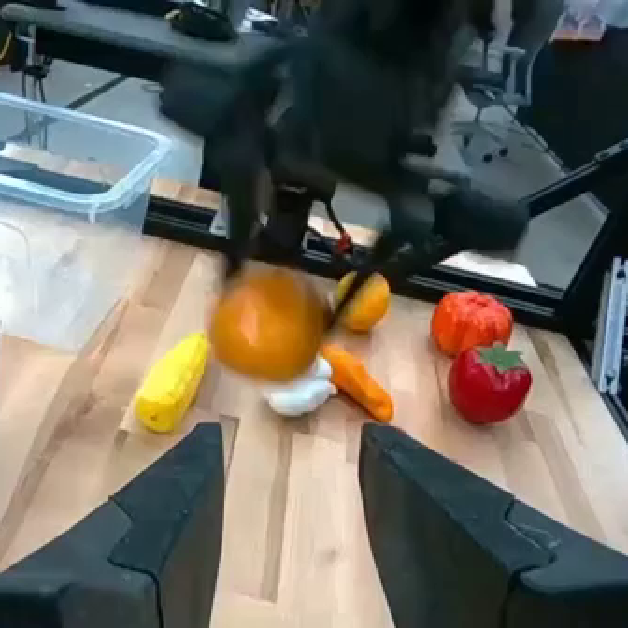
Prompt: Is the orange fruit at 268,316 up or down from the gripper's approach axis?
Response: down

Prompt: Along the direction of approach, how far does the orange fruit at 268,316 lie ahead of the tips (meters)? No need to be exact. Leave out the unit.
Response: 0.18

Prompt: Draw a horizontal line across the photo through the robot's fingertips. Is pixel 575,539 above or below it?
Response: below

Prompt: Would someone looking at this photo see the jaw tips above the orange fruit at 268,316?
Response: no

